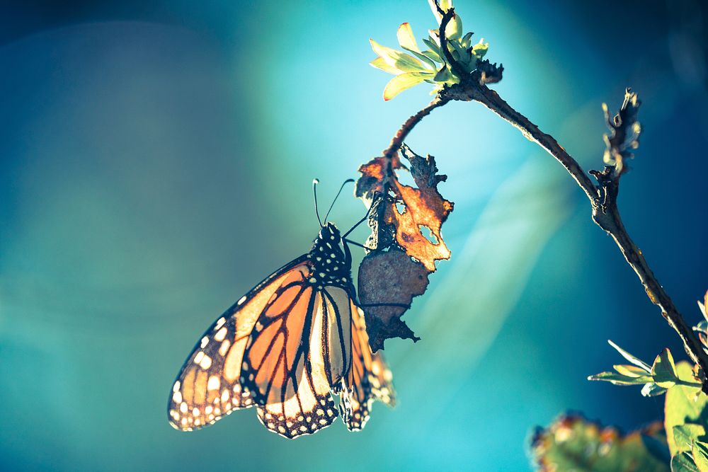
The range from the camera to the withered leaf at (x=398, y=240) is 14.4 cm.
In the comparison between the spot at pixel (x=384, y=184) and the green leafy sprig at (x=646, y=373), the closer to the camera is the green leafy sprig at (x=646, y=373).
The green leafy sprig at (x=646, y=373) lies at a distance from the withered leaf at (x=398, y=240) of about 6.4 cm.
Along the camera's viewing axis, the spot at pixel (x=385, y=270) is 14.6 cm out.
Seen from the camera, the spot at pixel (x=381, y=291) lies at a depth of 14.5 cm.
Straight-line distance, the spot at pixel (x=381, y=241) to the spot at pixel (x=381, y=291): 1.3 cm.
